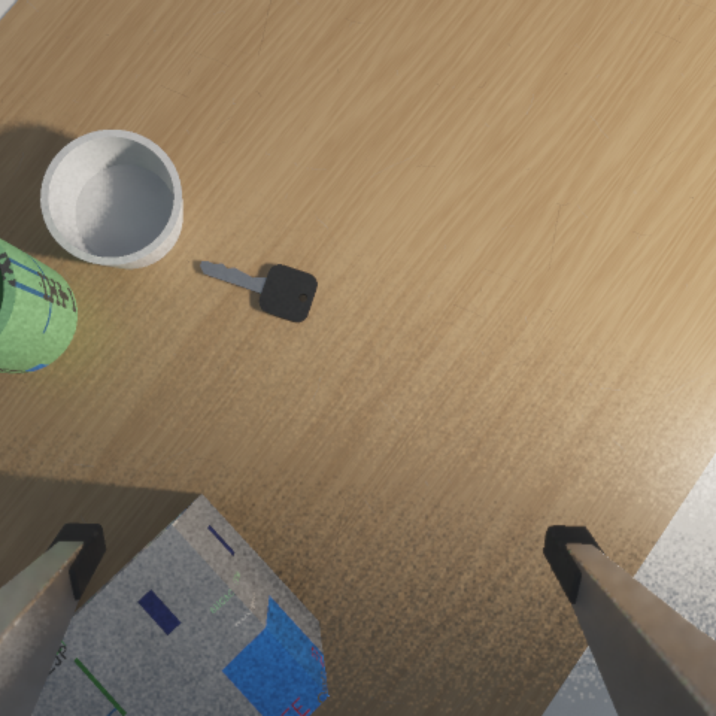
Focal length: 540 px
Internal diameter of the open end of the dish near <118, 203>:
0.052 meters
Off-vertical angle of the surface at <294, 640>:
0°
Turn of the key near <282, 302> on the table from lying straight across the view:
18°
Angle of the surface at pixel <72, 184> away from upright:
11°
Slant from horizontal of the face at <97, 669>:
0°
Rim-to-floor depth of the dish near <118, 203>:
0.019 meters
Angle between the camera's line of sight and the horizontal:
82°
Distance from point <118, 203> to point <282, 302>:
0.086 meters
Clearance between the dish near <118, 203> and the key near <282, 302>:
0.015 meters
